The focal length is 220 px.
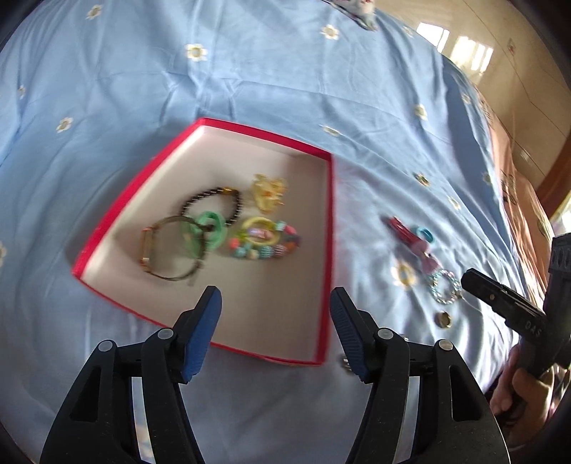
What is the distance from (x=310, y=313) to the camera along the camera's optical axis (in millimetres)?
181

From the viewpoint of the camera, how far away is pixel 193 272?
17.7 cm

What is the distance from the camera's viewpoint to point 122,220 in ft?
0.59

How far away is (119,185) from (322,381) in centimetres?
28.9

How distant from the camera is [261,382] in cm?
13.9

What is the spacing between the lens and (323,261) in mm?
211

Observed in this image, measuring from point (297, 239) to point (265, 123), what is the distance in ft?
0.79

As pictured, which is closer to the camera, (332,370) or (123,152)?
(332,370)

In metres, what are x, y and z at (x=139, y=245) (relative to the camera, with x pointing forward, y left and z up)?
(0.179, 0.128, -0.009)

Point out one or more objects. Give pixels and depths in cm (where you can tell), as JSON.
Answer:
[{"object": "green hair tie", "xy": [211, 232]}, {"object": "watch", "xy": [165, 250], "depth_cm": 18.4}, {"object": "colourful bead bracelet", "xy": [266, 243]}, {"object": "dark bead bracelet", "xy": [213, 199]}, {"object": "yellow clip", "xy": [268, 194], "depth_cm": 23.1}, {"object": "red-rimmed tray", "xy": [329, 228], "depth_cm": 22.3}]

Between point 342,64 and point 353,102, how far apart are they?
10.7 cm

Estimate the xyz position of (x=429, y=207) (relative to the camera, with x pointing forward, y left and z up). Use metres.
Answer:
(0.322, -0.276, 0.050)

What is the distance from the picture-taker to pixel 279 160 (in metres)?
0.30

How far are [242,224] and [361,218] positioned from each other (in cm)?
15.4

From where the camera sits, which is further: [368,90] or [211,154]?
[368,90]

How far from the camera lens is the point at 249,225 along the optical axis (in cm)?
22.2

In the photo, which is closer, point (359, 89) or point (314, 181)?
point (314, 181)

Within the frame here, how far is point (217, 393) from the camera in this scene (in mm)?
127
